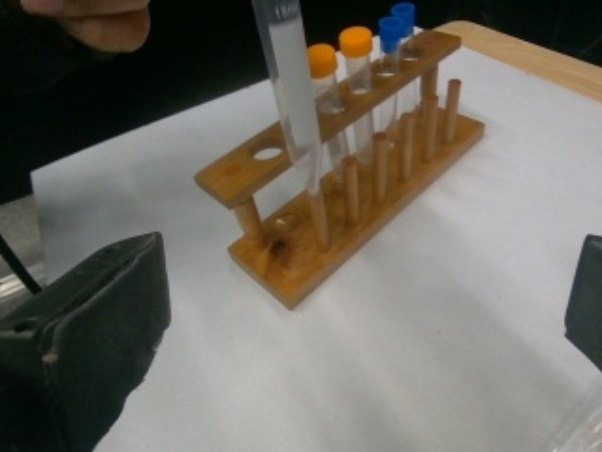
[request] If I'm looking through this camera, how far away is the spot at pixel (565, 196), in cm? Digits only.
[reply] 29.9
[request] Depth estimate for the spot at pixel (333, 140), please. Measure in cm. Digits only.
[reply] 29.3
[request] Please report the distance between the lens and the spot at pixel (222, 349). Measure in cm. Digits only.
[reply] 26.0
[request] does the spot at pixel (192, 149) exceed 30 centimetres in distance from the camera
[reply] yes
